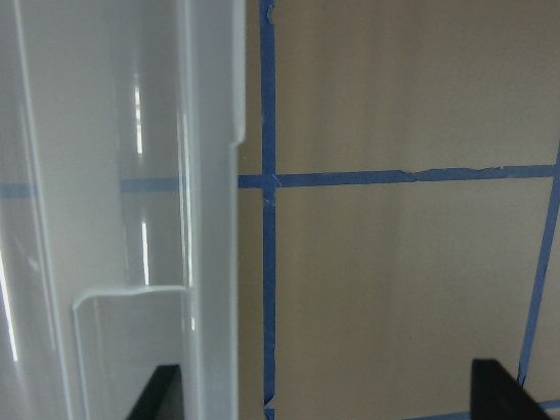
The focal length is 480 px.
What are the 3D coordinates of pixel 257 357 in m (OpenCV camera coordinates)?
(-0.019, 0.123, 0.401)

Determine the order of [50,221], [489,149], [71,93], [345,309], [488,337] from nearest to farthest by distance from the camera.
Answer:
[71,93] < [50,221] < [489,149] < [345,309] < [488,337]

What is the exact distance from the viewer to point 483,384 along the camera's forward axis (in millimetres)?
135

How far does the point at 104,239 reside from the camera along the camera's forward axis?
0.35m

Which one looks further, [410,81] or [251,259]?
[251,259]

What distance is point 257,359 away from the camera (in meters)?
0.40

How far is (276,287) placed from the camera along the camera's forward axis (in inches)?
15.03

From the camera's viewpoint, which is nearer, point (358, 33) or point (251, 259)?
point (358, 33)

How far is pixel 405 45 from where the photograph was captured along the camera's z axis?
33.4 centimetres

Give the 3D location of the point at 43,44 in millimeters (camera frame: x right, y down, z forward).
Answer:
(-149, -105, 301)

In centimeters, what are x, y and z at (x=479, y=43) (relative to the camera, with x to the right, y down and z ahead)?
(14.5, -12.1, 34.1)

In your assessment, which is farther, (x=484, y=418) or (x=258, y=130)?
(x=258, y=130)

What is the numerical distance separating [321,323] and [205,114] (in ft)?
0.64

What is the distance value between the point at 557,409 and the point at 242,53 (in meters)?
0.46

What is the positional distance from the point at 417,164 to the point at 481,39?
100 mm

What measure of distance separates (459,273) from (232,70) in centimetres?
25.0

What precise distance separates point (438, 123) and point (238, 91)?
0.15 meters

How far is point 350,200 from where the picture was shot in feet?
1.20

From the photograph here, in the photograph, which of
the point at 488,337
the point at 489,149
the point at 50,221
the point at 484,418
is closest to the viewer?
the point at 484,418

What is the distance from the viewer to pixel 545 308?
1.407 feet

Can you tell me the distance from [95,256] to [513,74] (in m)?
0.34

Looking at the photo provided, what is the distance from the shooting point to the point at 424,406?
444 millimetres

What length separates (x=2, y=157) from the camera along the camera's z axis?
0.32 m
